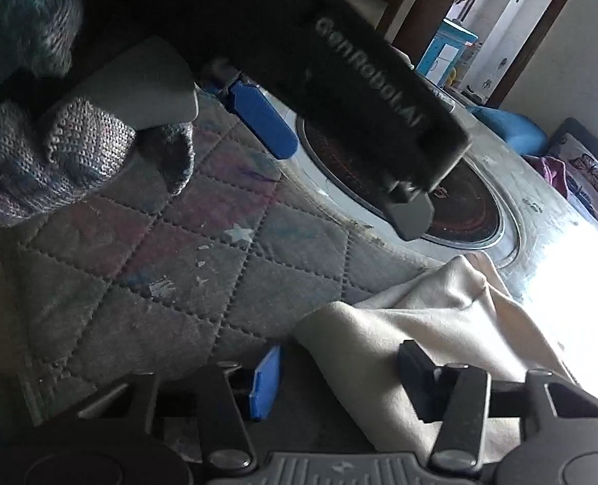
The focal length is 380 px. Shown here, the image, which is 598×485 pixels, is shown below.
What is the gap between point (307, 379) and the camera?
6.68 inches

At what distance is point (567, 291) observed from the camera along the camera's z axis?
1.030 feet

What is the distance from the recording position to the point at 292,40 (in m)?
0.085

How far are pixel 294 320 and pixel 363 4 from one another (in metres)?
2.694

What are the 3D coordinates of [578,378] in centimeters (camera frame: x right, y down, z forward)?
(21.6, 10.6, 22.7)

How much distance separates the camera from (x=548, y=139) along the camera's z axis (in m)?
1.550

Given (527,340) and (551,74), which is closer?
(527,340)

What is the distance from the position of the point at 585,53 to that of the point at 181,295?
218.9cm

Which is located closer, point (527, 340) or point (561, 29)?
point (527, 340)

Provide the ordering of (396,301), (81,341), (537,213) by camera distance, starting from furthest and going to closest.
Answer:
(537,213), (396,301), (81,341)

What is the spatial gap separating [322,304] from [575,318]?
10.22 inches

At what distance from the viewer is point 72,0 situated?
7.5 cm

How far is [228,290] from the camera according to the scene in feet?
0.628

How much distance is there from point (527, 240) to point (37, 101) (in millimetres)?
418

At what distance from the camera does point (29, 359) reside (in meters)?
0.129

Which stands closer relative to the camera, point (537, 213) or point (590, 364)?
point (590, 364)

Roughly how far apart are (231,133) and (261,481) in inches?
10.75

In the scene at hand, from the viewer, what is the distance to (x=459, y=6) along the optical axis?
10.350 ft

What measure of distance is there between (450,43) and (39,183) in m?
3.530

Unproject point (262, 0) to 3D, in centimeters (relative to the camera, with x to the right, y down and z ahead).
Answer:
(-1.1, -6.1, 8.2)

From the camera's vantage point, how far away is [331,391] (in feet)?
0.552

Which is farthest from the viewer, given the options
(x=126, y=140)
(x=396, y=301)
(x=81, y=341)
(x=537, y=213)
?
(x=537, y=213)

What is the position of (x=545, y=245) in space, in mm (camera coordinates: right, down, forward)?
(275, 1, 367)
